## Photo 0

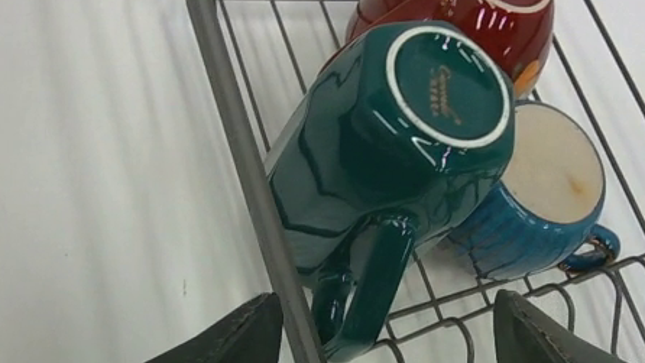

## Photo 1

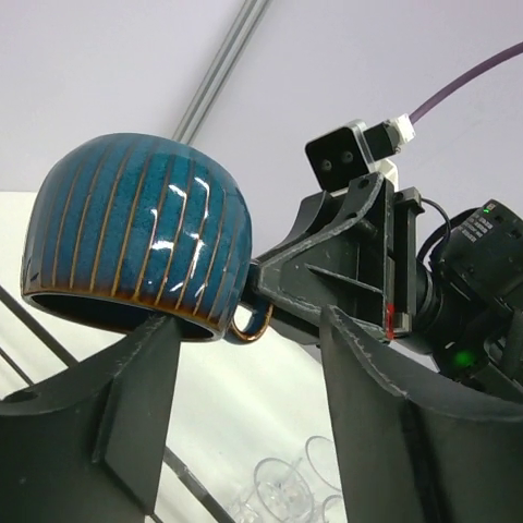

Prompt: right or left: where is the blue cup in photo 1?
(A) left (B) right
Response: (A)

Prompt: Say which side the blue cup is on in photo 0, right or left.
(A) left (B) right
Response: (B)

